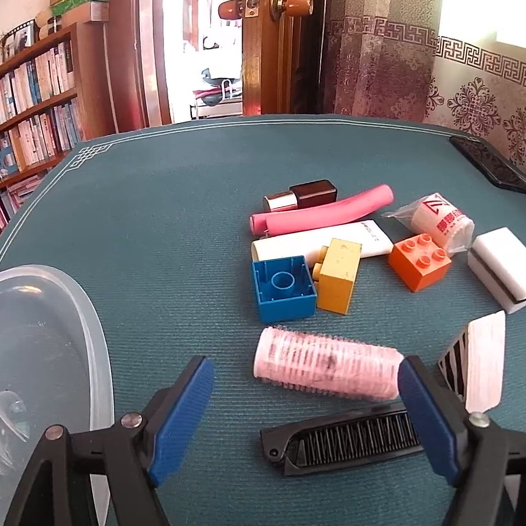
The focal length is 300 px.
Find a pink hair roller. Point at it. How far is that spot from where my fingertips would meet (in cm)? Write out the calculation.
Where the fingertips would meet: at (303, 359), depth ≈ 13.1 cm
Pink hair roller: at (306, 362), depth ≈ 11.8 cm
Forward = object depth − fingertip depth = 11.8 − 13.1 = -1.3 cm
Right of the fingertips ≈ 0.1 cm
Down from the fingertips ≈ -0.2 cm
Distance = √(forward² + right² + down²) = √((-1.3)² + 0.1² + (-0.2)²) = 1.3 cm
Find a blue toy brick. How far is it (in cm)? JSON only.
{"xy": [285, 291], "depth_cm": 15.6}
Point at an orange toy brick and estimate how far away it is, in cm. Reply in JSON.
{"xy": [416, 258], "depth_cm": 18.1}
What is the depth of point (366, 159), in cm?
32.0
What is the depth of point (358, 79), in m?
0.51
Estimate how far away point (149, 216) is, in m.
0.23
